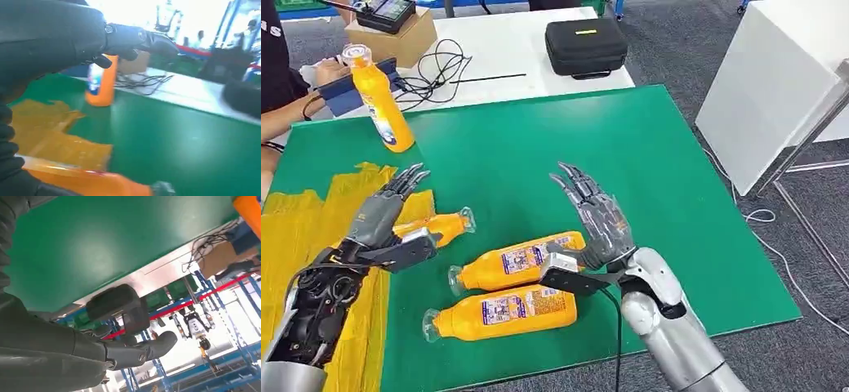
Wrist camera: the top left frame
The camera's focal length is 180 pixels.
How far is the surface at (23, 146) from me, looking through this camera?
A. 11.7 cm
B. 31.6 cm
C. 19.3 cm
B.
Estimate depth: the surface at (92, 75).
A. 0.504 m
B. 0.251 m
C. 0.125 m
A.
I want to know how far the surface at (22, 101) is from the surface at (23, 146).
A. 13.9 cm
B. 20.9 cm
B.
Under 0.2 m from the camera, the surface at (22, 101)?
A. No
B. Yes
A.
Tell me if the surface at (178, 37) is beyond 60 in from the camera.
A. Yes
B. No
A.
